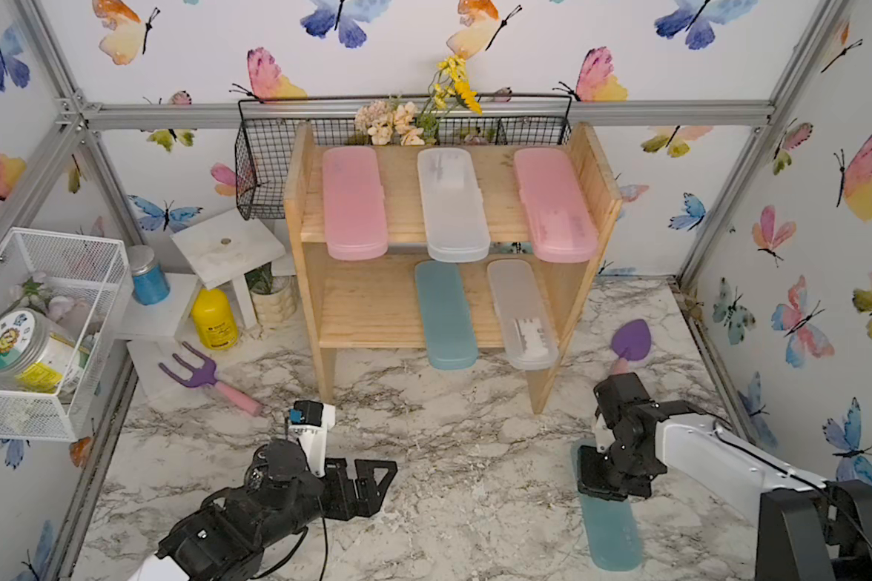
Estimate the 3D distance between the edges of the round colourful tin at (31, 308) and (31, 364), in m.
0.068
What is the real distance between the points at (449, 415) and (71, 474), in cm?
67.9
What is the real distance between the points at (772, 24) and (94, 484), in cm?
134.5
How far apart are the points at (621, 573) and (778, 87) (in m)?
0.831
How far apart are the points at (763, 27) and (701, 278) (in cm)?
51.5
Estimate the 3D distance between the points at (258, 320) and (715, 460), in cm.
84.1
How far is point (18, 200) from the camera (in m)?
0.797
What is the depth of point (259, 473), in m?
0.565
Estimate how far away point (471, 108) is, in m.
0.897
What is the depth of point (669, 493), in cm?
92.4
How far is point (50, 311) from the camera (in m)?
0.767
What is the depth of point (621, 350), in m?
1.114
